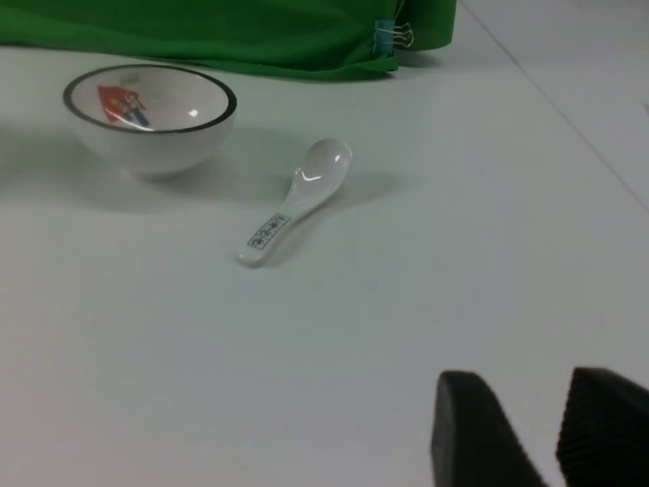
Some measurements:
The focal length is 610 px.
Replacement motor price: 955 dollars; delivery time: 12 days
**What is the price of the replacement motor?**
955 dollars

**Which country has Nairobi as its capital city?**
Nairobi is the capital of Kenya.

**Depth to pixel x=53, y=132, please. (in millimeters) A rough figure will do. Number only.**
464

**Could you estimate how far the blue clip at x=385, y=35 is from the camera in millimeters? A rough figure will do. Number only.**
622

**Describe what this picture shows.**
A white bowl with a dark rim and a white spoon sit on a pale surface, with green fabric held by a clip behind them and dark gripper fingers in the foreground.

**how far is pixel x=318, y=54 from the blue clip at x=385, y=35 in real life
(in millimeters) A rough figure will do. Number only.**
70

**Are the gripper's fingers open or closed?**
The gripper is open, with a gap between its two dark fingers.

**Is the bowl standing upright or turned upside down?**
The bowl is standing upright.

